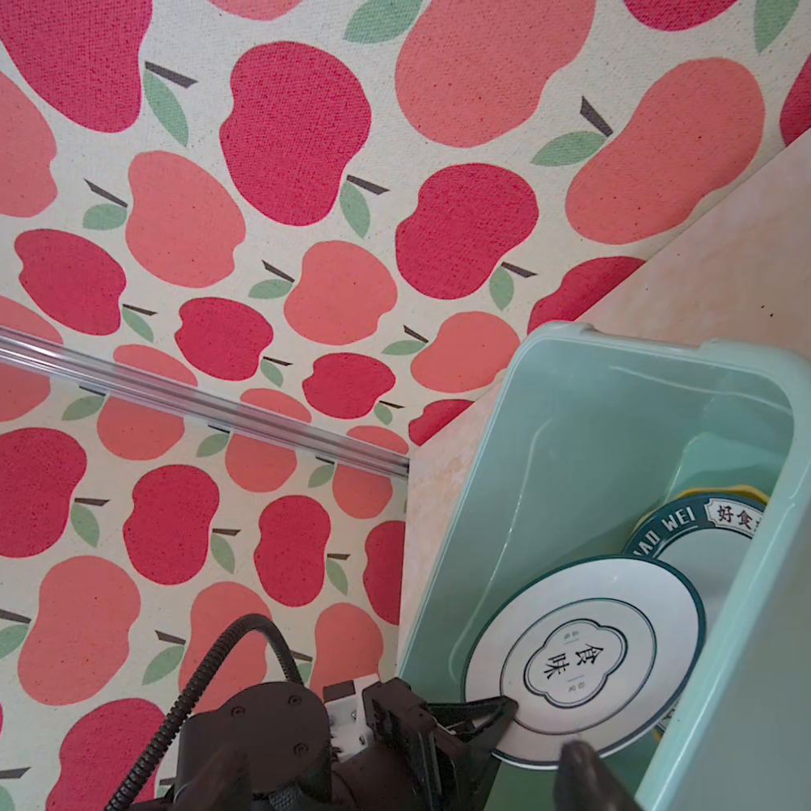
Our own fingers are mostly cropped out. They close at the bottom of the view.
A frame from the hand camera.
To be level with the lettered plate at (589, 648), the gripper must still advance 8.9 in.
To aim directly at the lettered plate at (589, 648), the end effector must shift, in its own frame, down.
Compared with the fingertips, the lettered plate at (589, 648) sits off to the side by 5.4 in to the right.
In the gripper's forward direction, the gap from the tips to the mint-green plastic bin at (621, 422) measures 14.5 in.
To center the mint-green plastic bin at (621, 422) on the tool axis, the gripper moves 7.7 in to the right and 3.7 in down.
